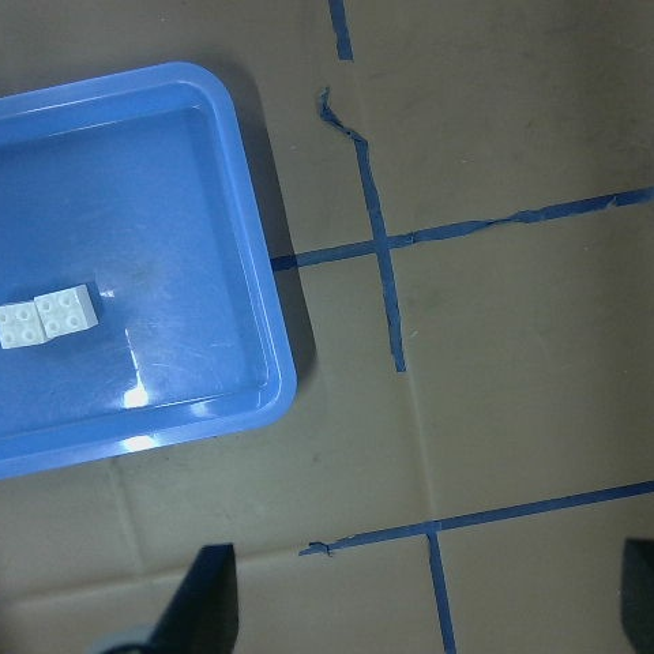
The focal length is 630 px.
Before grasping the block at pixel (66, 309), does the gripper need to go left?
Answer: Yes
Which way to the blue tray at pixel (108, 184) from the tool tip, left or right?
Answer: Left
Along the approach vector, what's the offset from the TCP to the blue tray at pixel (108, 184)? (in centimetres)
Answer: 32.3 centimetres
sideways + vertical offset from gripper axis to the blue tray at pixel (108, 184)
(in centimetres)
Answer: 21.3 centimetres to the left and 12.8 centimetres up
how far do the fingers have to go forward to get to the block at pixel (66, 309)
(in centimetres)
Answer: 31.3 centimetres
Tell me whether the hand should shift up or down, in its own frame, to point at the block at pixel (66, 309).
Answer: Up
